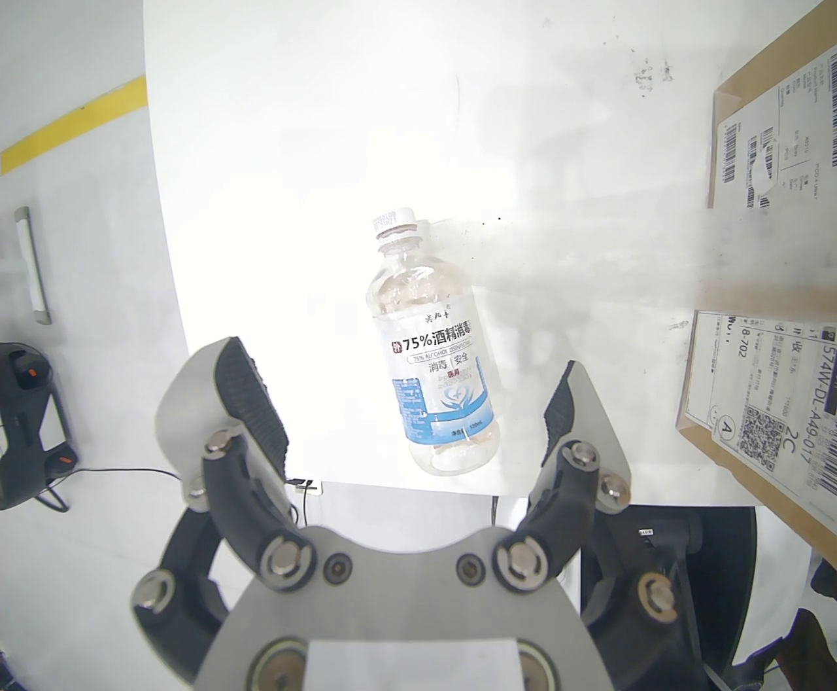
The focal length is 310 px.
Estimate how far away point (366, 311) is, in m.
0.261
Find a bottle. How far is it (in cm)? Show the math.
Position in the image: (422, 305)
Endpoints: (394, 210), (469, 470)
Span in the image = sqrt((469 - 394)^2 + (470 - 210)^2) = 271 px
True span ≈ 17.6 cm
Depth = focal length * true span / span in the image = 310 * 17.6 / 271 = 20.1 cm
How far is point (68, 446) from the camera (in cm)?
130.1
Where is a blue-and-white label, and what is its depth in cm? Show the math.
Position in the image: (434, 346)
Endpoints: (423, 305), (459, 440)
Span in the image = sqrt((459 - 423)^2 + (440 - 305)^2) = 140 px
True span ≈ 8.9 cm
Depth = focal length * true span / span in the image = 310 * 8.9 / 140 = 19.7 cm
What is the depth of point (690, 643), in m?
0.527
